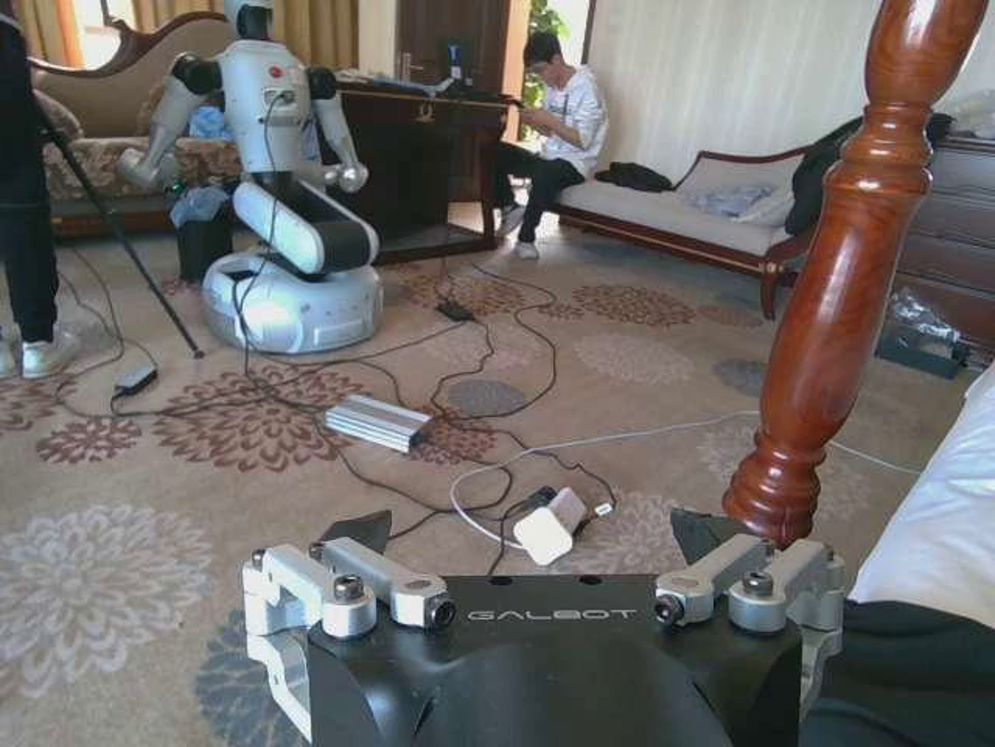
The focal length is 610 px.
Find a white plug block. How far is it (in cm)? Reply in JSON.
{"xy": [549, 528], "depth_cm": 122.4}
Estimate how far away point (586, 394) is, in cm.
197.8
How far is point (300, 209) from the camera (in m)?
1.99
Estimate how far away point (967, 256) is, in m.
2.57
